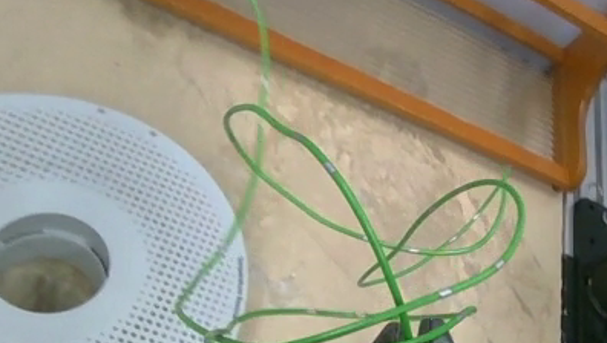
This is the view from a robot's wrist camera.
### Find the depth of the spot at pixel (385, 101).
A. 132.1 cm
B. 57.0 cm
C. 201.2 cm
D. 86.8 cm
B. 57.0 cm

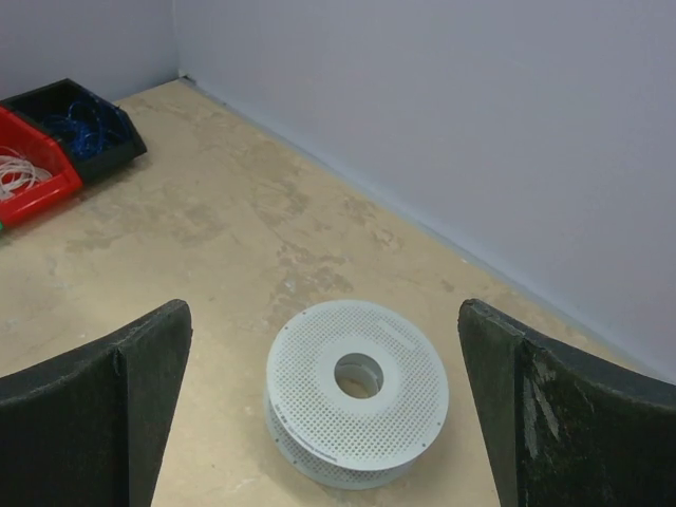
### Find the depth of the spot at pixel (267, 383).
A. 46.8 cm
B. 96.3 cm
A. 46.8 cm

